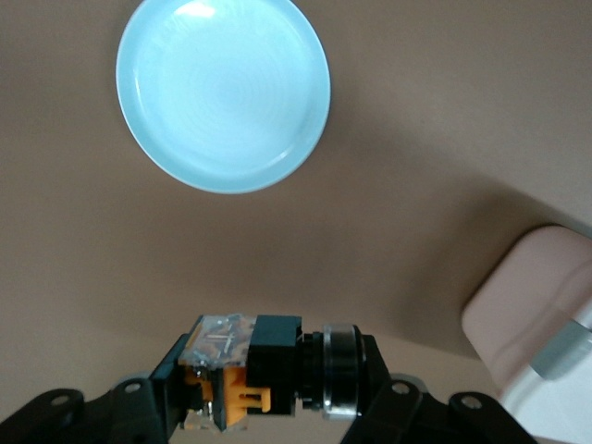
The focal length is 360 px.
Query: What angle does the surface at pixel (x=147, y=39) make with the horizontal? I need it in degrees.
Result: 20
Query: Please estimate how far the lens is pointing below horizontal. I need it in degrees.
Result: 62
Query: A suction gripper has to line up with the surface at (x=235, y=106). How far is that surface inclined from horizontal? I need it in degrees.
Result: 1
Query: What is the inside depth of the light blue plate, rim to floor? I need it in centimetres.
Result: 1.1
